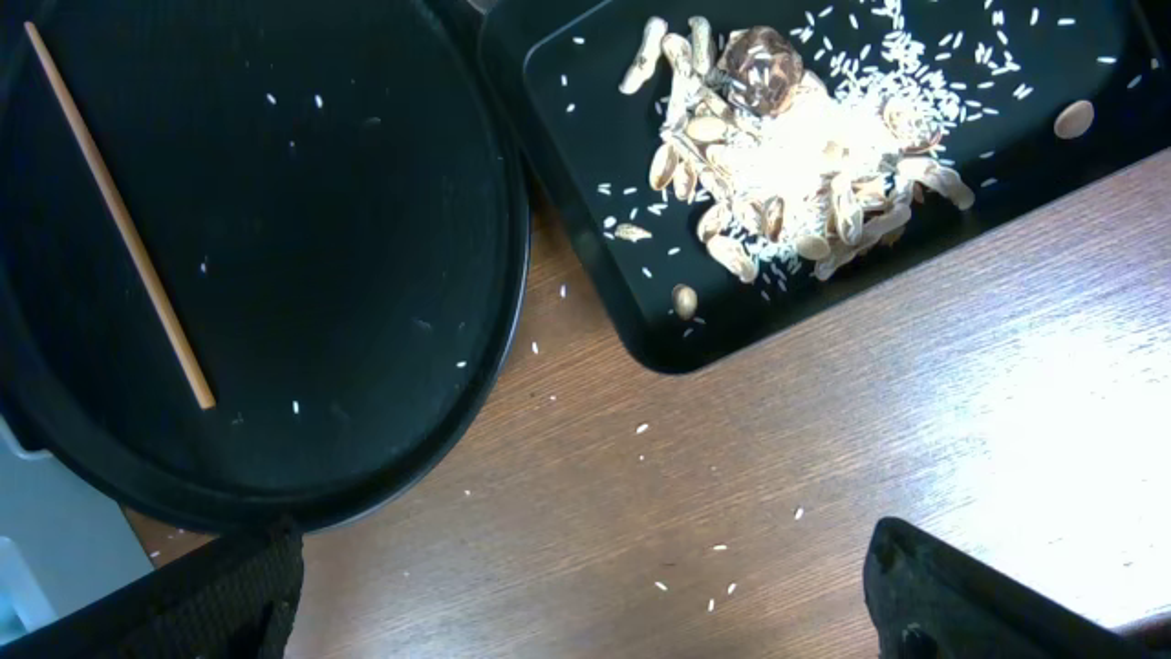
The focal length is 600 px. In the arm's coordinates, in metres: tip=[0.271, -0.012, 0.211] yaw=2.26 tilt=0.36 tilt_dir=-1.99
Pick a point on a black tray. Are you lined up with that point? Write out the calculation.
Black tray: pixel (588, 145)
Going straight down, the gripper lands at: (648, 361)
Error right in the image ≈ -0.033 m
Error up in the image ≈ 0.104 m
Image right, in the arm's axes = (cos(yaw), sin(yaw)) = (cos(2.26), sin(2.26)) = (-0.636, 0.772)
Image up, in the arm's axes = (-sin(yaw), cos(yaw)) = (-0.772, -0.636)
Move = error right × image right + error up × image up = -0.033 × (-0.636, 0.772) + 0.104 × (-0.772, -0.636) = (-0.059, -0.092) m
Target = tip + move = (0.271, -0.012) + (-0.059, -0.092) = (0.212, -0.104) m
Length of the move = √((-0.059)² + (-0.092)²) = 0.109 m
Lined up (within 0.02 m)? 0.109 ≥ 0.02, so no
